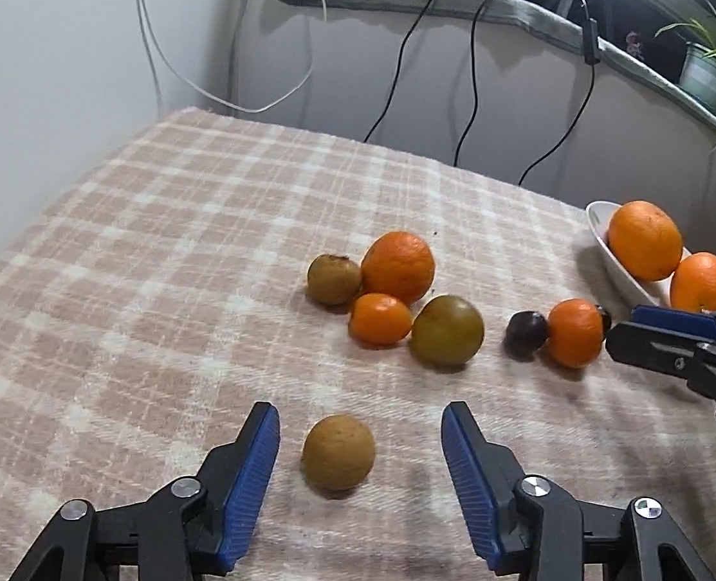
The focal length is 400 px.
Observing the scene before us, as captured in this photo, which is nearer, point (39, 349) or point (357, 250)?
point (39, 349)

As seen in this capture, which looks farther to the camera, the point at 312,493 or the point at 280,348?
the point at 280,348

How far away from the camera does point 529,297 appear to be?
237 millimetres

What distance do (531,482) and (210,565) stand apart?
0.070 m

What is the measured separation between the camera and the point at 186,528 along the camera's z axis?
0.211 ft

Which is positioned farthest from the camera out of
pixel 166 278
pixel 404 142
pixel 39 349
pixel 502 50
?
pixel 404 142

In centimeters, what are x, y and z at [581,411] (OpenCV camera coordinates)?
(11.7, 6.2, 17.5)

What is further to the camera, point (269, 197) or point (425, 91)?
point (425, 91)

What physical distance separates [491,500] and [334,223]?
0.203 meters

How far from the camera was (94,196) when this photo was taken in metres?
0.224

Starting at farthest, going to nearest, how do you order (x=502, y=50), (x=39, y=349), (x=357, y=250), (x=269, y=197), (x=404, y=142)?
(x=404, y=142) → (x=502, y=50) → (x=269, y=197) → (x=357, y=250) → (x=39, y=349)

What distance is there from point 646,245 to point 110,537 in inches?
13.76

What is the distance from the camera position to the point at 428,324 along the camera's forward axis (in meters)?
0.175

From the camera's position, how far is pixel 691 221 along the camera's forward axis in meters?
0.525

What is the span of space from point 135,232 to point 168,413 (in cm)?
12.4

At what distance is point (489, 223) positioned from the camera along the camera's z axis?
0.294m

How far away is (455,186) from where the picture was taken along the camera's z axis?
32.6cm

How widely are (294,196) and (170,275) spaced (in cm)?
10.7

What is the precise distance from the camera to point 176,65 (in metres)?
0.335

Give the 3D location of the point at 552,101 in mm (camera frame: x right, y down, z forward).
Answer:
(269, -266, 458)

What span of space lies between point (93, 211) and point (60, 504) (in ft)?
0.613

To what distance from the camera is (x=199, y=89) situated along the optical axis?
0.411m

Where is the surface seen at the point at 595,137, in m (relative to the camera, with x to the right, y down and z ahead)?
(0.349, -0.230, 0.478)
